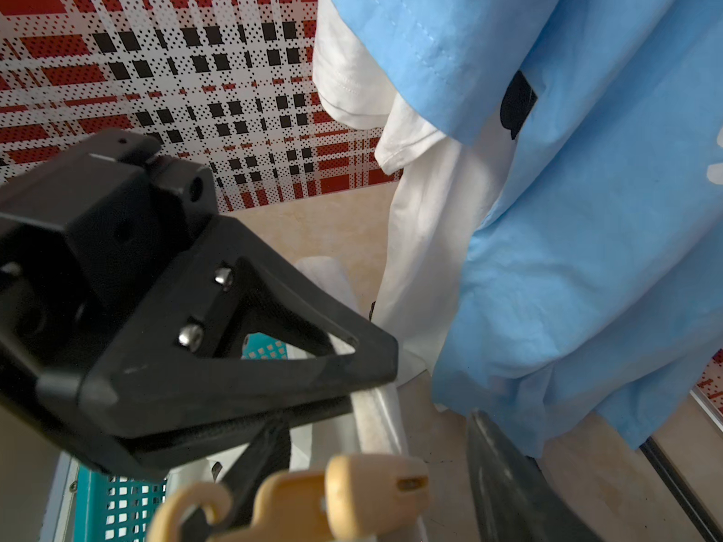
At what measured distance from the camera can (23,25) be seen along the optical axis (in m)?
0.401

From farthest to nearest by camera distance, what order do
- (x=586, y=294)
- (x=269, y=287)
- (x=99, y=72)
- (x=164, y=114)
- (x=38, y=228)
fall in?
(x=164, y=114)
(x=99, y=72)
(x=586, y=294)
(x=269, y=287)
(x=38, y=228)

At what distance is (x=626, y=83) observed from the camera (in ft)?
0.476

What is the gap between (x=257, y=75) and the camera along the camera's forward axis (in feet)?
1.688

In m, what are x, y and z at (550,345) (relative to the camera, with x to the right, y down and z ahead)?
(0.157, 0.057, 0.250)

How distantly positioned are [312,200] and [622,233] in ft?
1.837

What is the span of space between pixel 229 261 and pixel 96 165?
0.131 feet

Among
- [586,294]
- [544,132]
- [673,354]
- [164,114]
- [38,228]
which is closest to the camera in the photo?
[38,228]

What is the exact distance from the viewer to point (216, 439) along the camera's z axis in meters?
0.098

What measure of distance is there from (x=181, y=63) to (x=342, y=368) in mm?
562

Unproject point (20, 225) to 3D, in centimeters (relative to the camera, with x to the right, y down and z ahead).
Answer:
(-6.7, -0.9, 6.4)

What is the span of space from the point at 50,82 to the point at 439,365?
0.647m

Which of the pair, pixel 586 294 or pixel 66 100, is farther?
pixel 66 100

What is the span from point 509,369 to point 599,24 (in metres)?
0.250

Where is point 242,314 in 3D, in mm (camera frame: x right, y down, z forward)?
(-44, 15, 116)

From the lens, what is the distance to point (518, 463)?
72 mm

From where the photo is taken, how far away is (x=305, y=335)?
124mm

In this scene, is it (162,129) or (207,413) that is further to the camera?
(162,129)

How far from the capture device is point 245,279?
4.39 inches

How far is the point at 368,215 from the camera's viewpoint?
641 mm

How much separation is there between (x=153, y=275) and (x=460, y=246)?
300mm

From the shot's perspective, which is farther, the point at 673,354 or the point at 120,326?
the point at 673,354

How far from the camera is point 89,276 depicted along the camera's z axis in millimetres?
74
